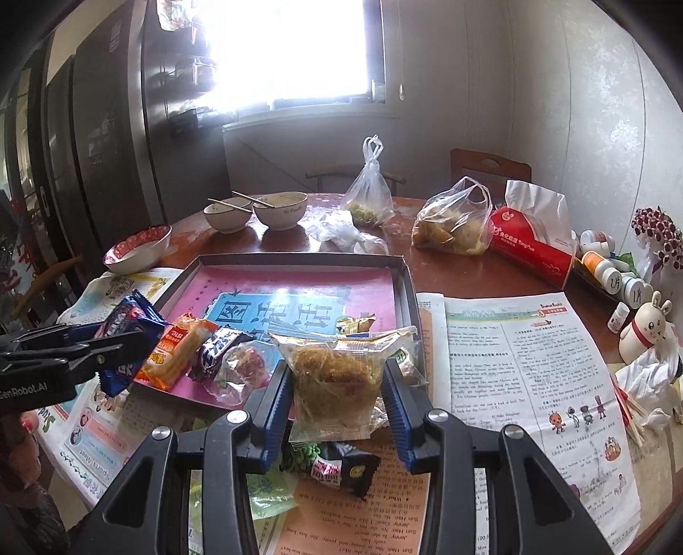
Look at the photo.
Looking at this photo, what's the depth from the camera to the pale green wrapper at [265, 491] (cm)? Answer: Around 15.1 centimetres.
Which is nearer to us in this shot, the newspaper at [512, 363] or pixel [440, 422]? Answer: Pixel [440, 422].
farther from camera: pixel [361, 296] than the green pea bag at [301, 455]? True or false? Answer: True.
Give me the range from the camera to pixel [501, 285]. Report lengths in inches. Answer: Around 13.4 inches.
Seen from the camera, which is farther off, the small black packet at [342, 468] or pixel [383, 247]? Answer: Pixel [383, 247].
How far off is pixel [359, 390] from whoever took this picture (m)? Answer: Around 0.102 metres.
